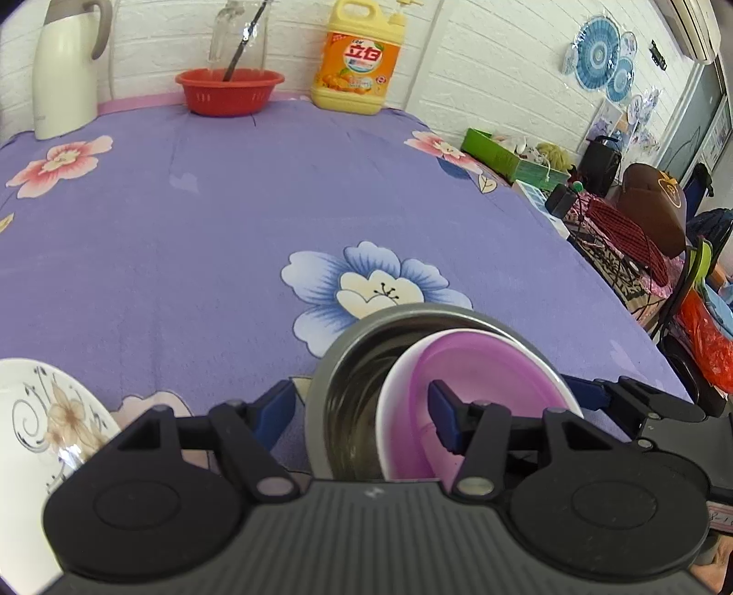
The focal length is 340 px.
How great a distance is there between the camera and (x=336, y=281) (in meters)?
0.24

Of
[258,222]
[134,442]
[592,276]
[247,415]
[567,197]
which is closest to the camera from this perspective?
[134,442]

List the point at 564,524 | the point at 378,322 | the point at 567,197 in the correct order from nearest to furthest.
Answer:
the point at 564,524
the point at 378,322
the point at 567,197

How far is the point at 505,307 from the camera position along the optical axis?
27.8cm

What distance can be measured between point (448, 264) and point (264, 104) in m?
0.42

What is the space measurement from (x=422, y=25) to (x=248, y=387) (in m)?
0.80

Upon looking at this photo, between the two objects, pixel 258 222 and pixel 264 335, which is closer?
pixel 264 335

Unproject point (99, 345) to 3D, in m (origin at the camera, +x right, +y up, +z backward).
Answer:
(-0.164, -0.024, -0.150)

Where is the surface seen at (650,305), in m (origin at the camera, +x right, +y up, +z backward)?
(0.680, -0.004, -0.650)

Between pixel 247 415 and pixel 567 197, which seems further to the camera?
pixel 567 197

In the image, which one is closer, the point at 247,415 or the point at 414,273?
the point at 247,415

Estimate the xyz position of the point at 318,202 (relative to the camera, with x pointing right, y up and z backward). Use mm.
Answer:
(-56, 98, -313)

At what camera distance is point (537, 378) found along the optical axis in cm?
15.6

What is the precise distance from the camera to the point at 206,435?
0.08 metres

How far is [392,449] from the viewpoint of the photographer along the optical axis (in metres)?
0.11

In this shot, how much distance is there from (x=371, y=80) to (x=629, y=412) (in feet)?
2.10

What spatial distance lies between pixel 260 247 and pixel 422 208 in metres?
0.19

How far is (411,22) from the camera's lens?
22.02 inches

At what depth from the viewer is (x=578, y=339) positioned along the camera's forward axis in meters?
0.28

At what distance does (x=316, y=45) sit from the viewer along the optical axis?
536mm

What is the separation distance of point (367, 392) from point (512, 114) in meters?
1.03

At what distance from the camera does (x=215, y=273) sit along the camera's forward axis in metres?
0.21

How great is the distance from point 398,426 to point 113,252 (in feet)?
0.77
